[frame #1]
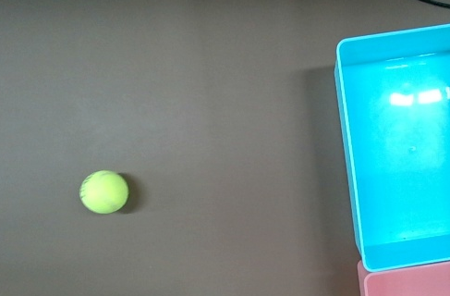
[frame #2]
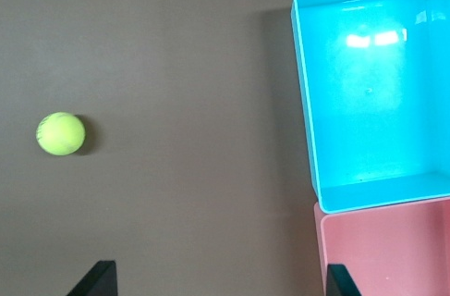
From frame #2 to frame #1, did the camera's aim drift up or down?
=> Up
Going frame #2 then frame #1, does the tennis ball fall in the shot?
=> Yes
